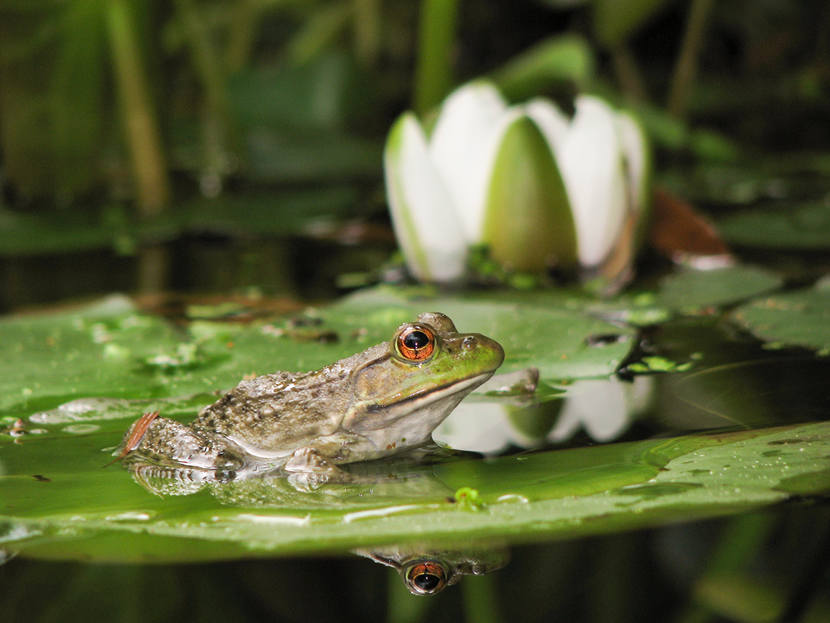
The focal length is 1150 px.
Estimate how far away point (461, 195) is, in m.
0.316
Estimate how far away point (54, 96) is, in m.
0.406
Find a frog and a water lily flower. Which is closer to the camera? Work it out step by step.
Frog: at (328, 408), depth ≈ 22.6 cm
Water lily flower: at (516, 185), depth ≈ 30.2 cm
Depths: 22.6 < 30.2
Answer: frog
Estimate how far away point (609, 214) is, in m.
0.305
